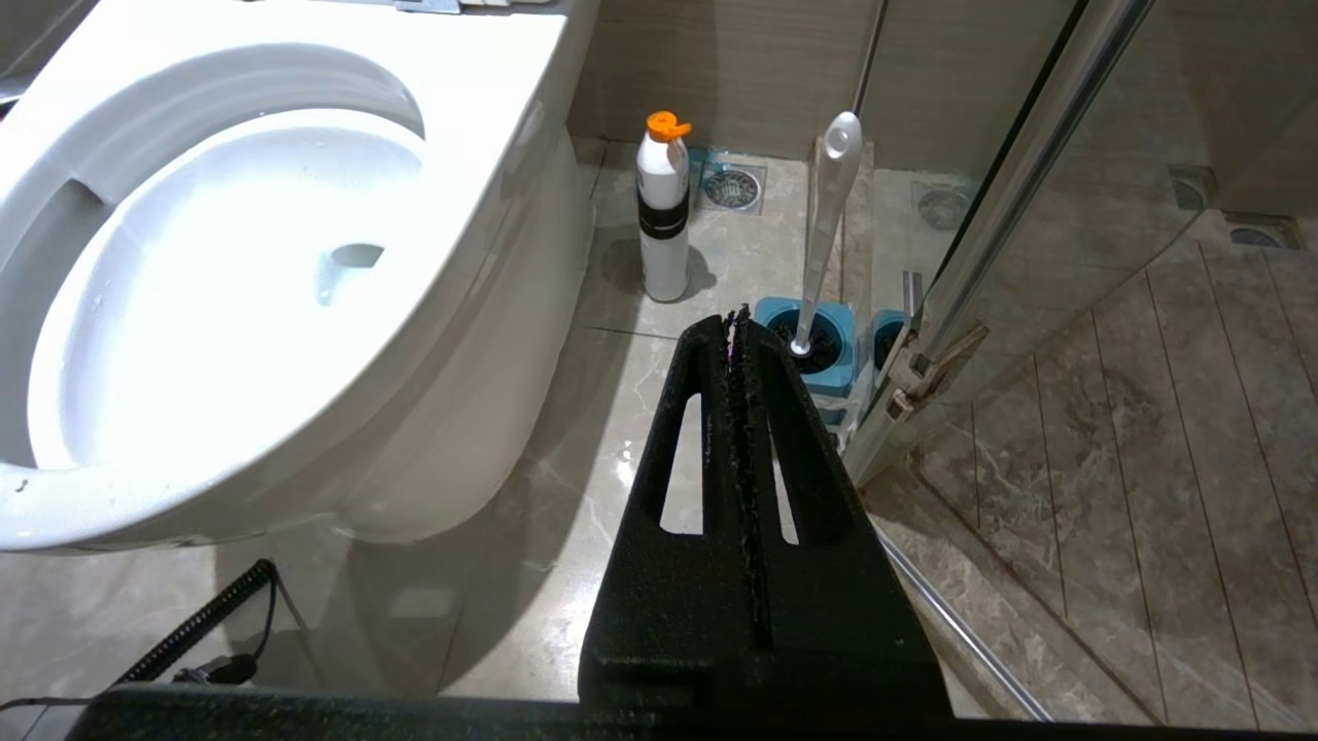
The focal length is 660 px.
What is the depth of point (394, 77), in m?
0.517
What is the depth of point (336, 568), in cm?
74.0
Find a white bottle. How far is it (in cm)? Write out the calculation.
Pixel: (661, 157)
Opposite edges: (639, 205), (688, 206)
Span in pixels = √((688 - 639)² + (206 - 205)²) = 49 px
True span ≈ 5.7 cm
Depth = focal length · true span / span in pixels = 660 · 5.7 / 49 = 76.8 cm
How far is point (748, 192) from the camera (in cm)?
99.6
